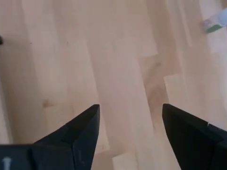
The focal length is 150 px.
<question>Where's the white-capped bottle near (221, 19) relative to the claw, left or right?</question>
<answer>right</answer>
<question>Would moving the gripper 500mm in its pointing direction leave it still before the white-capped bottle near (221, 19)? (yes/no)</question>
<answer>no</answer>
